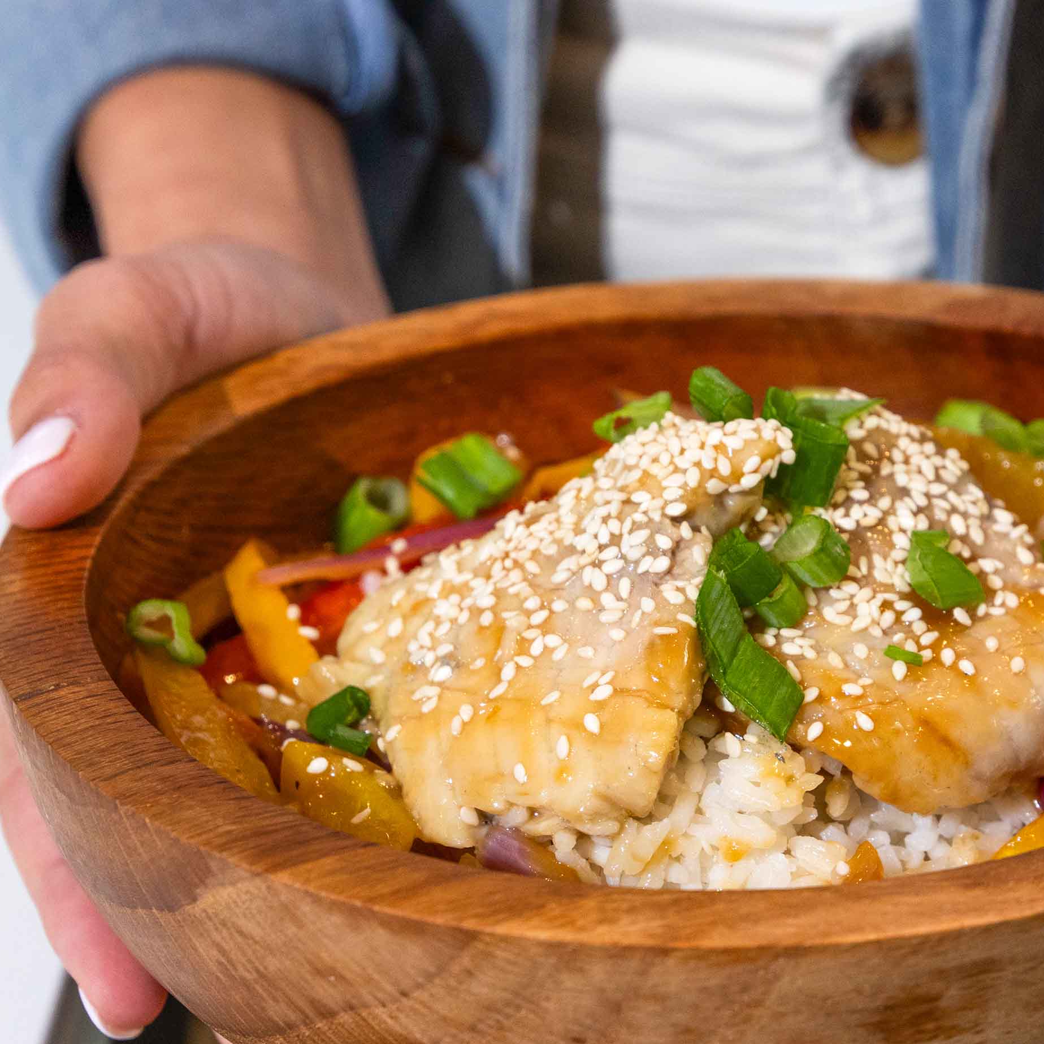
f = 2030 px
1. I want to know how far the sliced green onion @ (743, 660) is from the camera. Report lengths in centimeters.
around 35.9 cm
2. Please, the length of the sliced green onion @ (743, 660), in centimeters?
around 3.1 cm
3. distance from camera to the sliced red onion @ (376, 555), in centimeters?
around 42.4 cm
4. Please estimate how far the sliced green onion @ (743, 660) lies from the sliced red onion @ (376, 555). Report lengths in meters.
around 0.103 m
